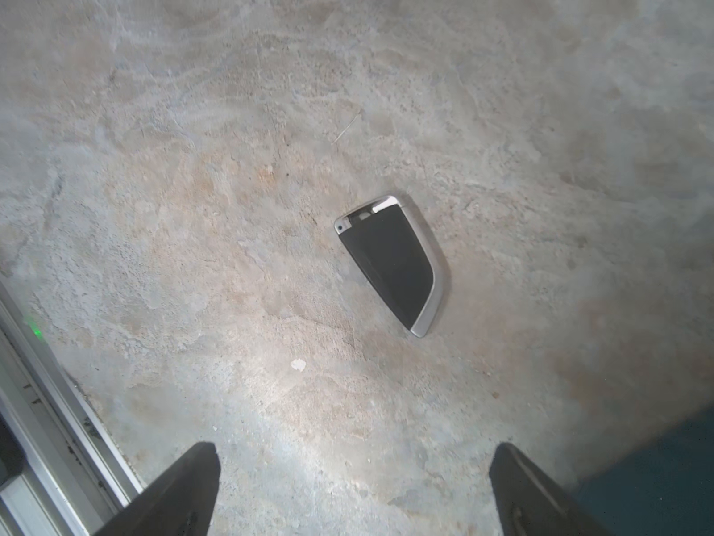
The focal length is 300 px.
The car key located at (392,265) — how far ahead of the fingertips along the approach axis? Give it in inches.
3.5 inches

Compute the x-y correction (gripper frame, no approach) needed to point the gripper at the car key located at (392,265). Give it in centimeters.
Right: 2.0 centimeters, up: 2.1 centimeters

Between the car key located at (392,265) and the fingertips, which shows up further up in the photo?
The car key located at (392,265)

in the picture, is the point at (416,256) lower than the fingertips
No

